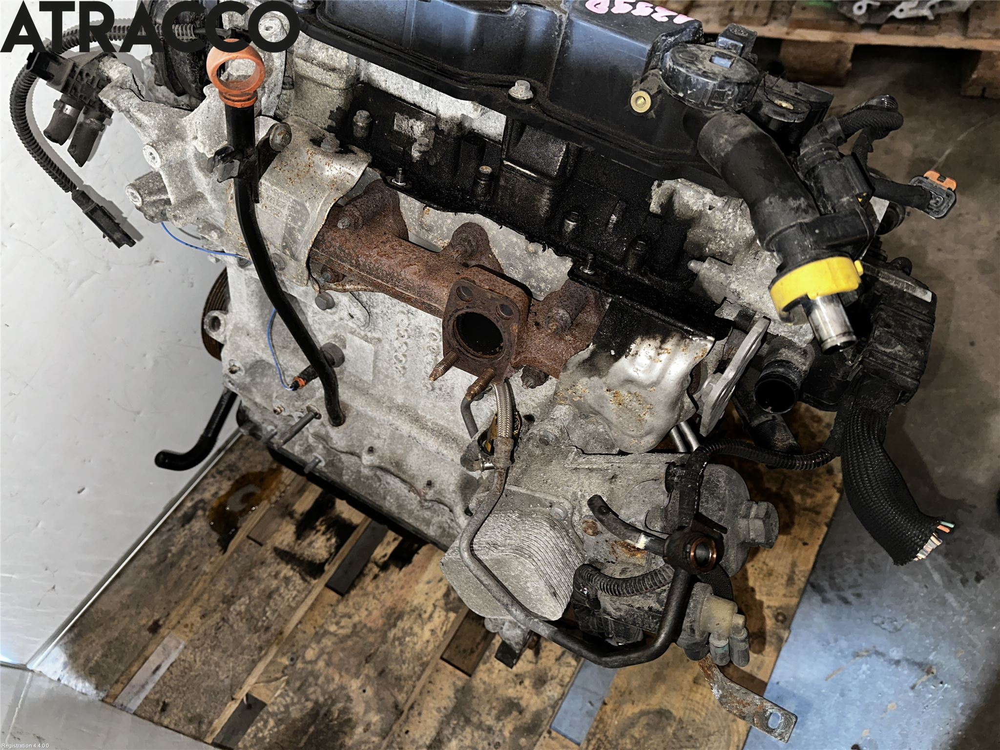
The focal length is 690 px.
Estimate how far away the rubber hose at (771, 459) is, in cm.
63.2
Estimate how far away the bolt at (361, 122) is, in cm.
67.5
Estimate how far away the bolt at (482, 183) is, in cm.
64.5
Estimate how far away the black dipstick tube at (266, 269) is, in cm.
60.6
